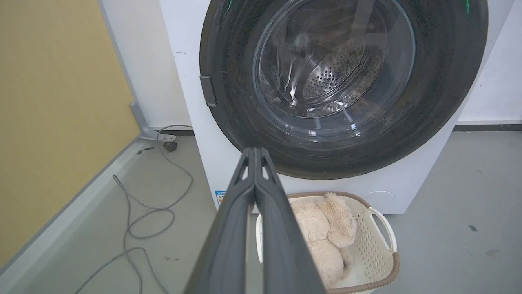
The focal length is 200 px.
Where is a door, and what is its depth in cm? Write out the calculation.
Pixel: (440, 106)
Endpoints: (202, 90), (469, 90)
Size in the image = 469 - 202 = 267 px
True size ≈ 48.7 cm
Distance = focal length × true size / size in the image = 200 × 48.7 / 267 = 36.5 cm
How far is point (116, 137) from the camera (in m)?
0.929
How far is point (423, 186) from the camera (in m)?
0.750
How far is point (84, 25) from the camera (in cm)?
73.2
